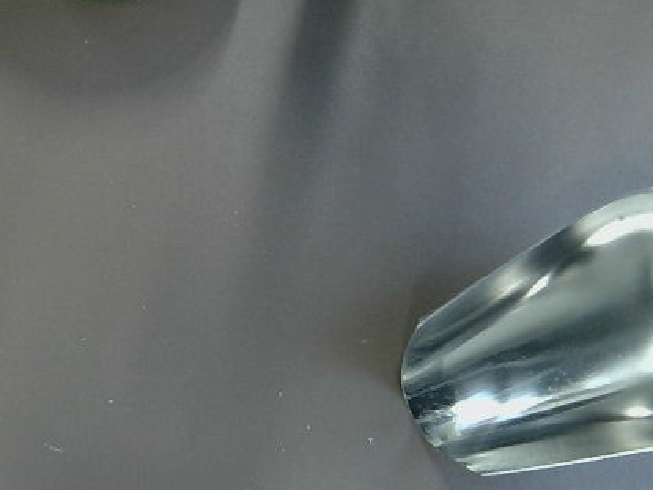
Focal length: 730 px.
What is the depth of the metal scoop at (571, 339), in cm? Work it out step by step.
Actual size ≈ 9.5 cm
Endpoints: (554, 234), (592, 461)
Size in the image = √((592 - 554)² + (461 - 234)²) = 230 px
Distance from the camera = focal length × actual size / size in the image = 730 × 9.5 / 230 = 30.2 cm
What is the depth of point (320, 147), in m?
0.332
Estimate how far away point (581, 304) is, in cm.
29.8
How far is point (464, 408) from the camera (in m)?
0.307
